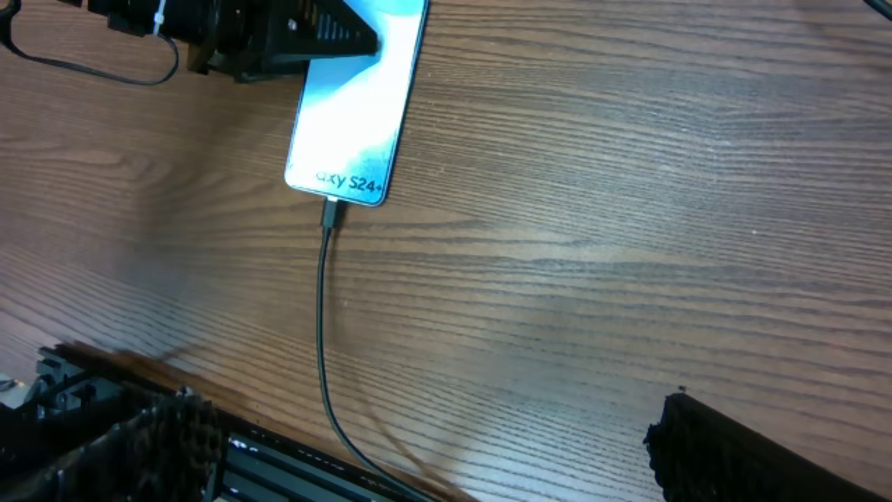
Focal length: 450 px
How far must the end effector travel sideways and vertically to aim directly at the phone (metres)?
Answer:
left 0.065 metres and up 0.040 metres
The phone: still ahead of the fingertips after they advance 0.15 metres in the direction they face? Answer yes or no.
Answer:
yes
